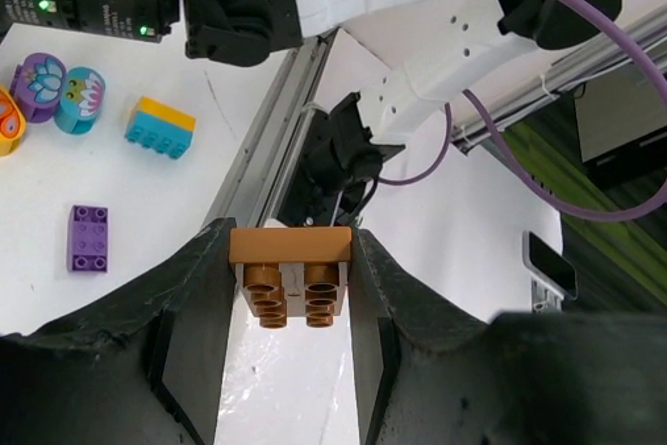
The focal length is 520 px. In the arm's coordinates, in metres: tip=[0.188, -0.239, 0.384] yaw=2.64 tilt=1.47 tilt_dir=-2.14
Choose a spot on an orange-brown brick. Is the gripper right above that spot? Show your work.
Orange-brown brick: at (290, 248)
Spot straight below the gripper: (43, 403)
Gap right in the image ≈ -0.007 m (measured in the arm's xy plane; from this camera angle, the point appears right of the landing spot)
Gap up in the image ≈ -0.011 m (measured in the arm's xy plane; from this camera angle, the point appears above the landing spot)
Image right, in the arm's axes = (cos(yaw), sin(yaw)) = (cos(2.64), sin(2.64)) = (-0.877, 0.481)
Image up, in the arm's axes = (-sin(yaw), cos(yaw)) = (-0.481, -0.877)
Move = gap right * image right + gap up * image up = -0.007 * (-0.877, 0.481) + (-0.011) * (-0.481, -0.877) = (0.011, 0.006) m
Target = tip + move = (0.188, -0.239) + (0.011, 0.006) = (0.199, -0.233) m
Distance to move = sqrt(0.011^2 + 0.006^2) = 0.013 m
Lined up (within 0.02 m)? 0.013 < 0.02, so yes
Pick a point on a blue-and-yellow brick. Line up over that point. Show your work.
Blue-and-yellow brick: at (161, 127)
Spot straight below the gripper: (43, 403)
Gap right in the image ≈ 0.036 m
Gap up in the image ≈ 0.271 m
Image right, in the arm's axes = (cos(yaw), sin(yaw)) = (cos(2.64), sin(2.64)) = (-0.877, 0.481)
Image up, in the arm's axes = (-sin(yaw), cos(yaw)) = (-0.481, -0.877)
Move = gap right * image right + gap up * image up = 0.036 * (-0.877, 0.481) + 0.271 * (-0.481, -0.877) = (-0.162, -0.220) m
Target = tip + move = (0.188, -0.239) + (-0.162, -0.220) = (0.026, -0.459) m
Distance to move = sqrt((-0.162)^2 + (-0.220)^2) = 0.273 m
Already lined up (within 0.02 m)? 0.273 >= 0.02, so no
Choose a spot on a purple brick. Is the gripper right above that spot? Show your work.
Purple brick: at (88, 237)
Spot straight below the gripper: (43, 403)
Gap right in the image ≈ -0.003 m
Gap up in the image ≈ 0.138 m
Image right, in the arm's axes = (cos(yaw), sin(yaw)) = (cos(2.64), sin(2.64)) = (-0.877, 0.481)
Image up, in the arm's axes = (-sin(yaw), cos(yaw)) = (-0.481, -0.877)
Move = gap right * image right + gap up * image up = -0.003 * (-0.877, 0.481) + 0.138 * (-0.481, -0.877) = (-0.064, -0.122) m
Target = tip + move = (0.188, -0.239) + (-0.064, -0.122) = (0.124, -0.361) m
Distance to move = sqrt((-0.064)^2 + (-0.122)^2) = 0.138 m
Lined up (within 0.02 m)? 0.138 >= 0.02, so no
